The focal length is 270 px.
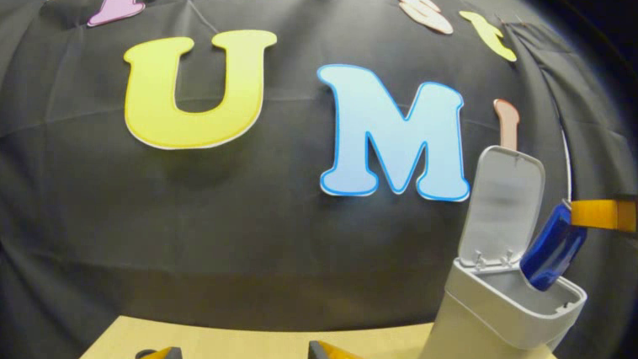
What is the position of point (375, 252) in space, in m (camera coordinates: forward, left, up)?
(0.566, -0.131, -0.172)

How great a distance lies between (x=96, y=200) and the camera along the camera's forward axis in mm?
449

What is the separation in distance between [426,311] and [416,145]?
1.505ft

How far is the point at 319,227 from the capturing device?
54.2cm

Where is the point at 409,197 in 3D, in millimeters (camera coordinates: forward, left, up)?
(563, -197, -35)

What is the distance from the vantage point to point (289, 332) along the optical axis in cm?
53.8

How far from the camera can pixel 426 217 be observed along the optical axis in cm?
55.9

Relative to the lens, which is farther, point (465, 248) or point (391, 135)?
point (391, 135)

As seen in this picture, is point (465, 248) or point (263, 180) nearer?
point (465, 248)

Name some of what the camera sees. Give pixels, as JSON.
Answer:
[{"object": "raised lid", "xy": [502, 209]}, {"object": "blue can", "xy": [552, 248]}]

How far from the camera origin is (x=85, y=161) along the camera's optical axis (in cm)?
44.5

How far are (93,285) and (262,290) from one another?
17.48 inches

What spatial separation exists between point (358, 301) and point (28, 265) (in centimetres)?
94.6

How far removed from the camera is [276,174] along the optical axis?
527 millimetres

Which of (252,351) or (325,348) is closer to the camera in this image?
(325,348)

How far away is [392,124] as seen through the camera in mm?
573

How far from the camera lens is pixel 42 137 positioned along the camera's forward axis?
41.7 cm

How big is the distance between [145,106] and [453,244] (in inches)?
29.97
